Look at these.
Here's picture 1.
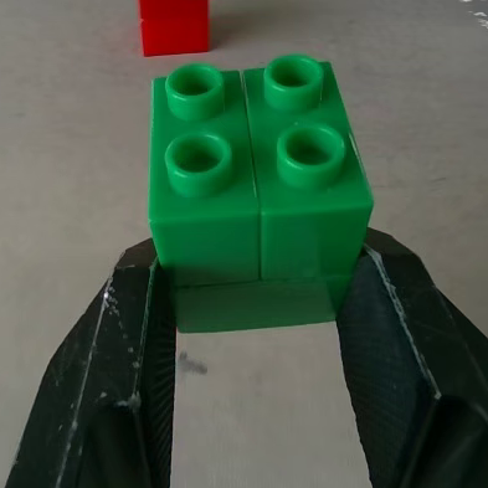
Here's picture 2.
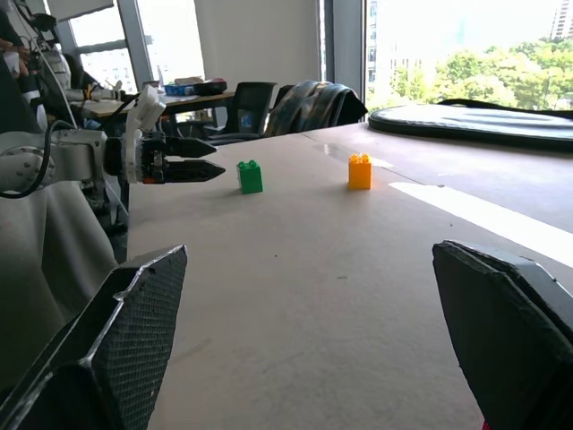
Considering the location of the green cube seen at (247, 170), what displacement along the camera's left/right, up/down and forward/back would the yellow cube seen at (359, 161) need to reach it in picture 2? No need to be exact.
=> 15 centimeters left, then 1 centimeter down, then 1 centimeter forward
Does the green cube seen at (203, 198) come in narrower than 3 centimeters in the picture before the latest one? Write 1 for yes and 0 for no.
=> 1
